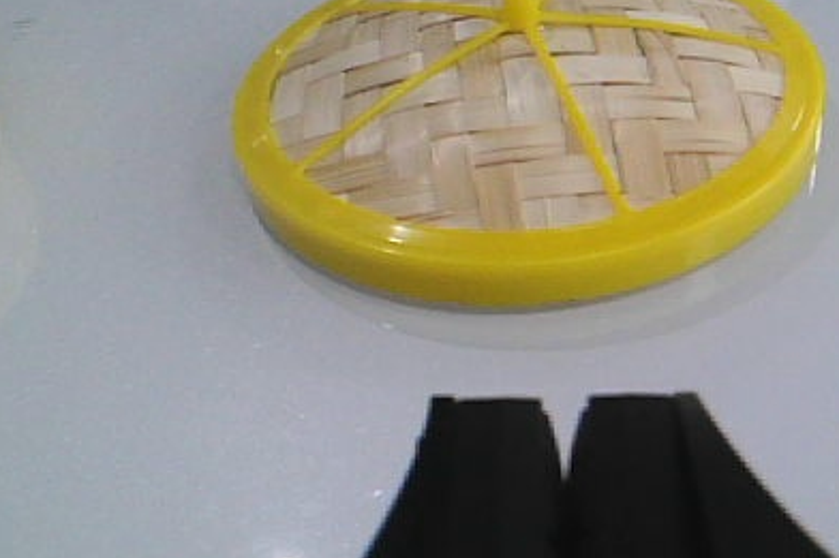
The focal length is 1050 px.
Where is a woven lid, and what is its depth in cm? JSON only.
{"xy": [529, 120], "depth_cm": 35.5}
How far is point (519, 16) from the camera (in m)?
0.39
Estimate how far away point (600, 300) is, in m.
0.33
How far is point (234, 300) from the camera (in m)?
0.34
